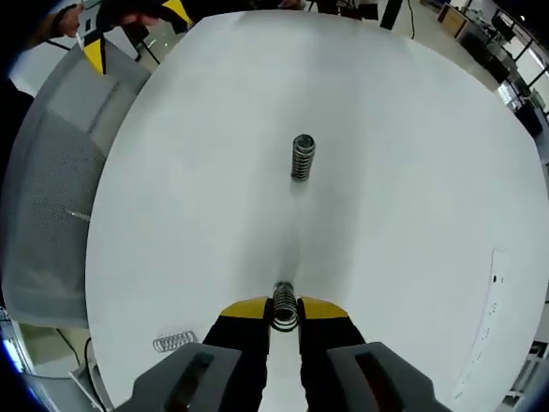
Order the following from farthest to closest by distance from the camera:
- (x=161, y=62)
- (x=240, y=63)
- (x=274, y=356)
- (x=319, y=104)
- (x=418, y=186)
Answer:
(x=161, y=62) > (x=240, y=63) > (x=319, y=104) > (x=418, y=186) > (x=274, y=356)

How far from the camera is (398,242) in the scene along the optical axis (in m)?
0.160

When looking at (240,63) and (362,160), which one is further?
(240,63)

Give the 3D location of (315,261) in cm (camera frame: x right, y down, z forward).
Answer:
(3.4, 4.7, 16.1)

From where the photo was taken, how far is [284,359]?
142 millimetres

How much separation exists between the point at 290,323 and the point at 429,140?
25.1cm

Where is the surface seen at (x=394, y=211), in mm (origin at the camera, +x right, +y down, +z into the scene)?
(116, 4, 166)

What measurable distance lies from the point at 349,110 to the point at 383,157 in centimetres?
6.5

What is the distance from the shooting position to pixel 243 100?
0.203 m

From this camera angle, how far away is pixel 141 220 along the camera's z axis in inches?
7.03

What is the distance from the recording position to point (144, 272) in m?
0.166

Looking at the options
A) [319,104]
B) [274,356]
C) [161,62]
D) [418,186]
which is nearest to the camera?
[274,356]

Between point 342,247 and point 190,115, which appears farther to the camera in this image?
point 190,115

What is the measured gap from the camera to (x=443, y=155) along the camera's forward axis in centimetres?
17.7

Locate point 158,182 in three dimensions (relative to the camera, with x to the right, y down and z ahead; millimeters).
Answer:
(-124, -27, 187)

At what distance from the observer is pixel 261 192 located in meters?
0.177

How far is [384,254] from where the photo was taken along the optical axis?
15.8cm

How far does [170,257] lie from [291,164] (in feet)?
0.480

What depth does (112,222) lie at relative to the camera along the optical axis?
0.181m

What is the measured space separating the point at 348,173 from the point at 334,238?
63mm

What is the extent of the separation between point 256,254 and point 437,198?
0.204 metres

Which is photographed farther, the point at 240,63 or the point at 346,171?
the point at 240,63

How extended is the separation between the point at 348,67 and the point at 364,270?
25.6 cm
